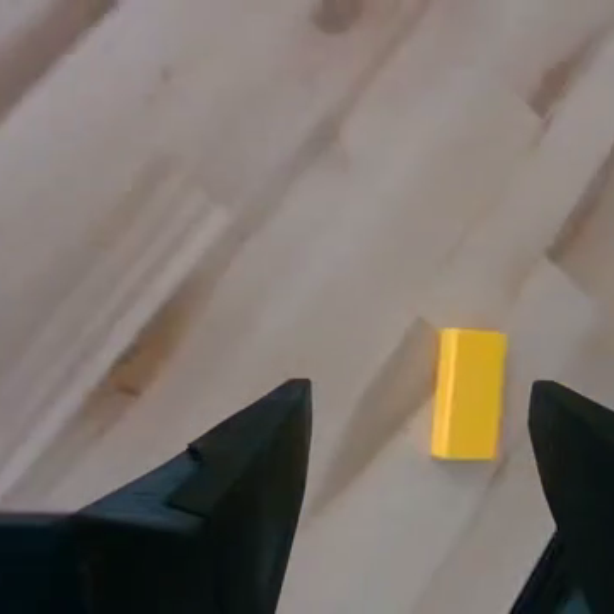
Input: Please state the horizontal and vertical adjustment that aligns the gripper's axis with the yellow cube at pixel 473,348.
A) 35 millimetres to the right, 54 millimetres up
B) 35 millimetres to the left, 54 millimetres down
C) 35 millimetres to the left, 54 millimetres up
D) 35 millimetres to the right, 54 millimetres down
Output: D) 35 millimetres to the right, 54 millimetres down
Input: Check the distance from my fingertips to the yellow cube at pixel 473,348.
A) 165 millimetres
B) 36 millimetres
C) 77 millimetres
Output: A) 165 millimetres
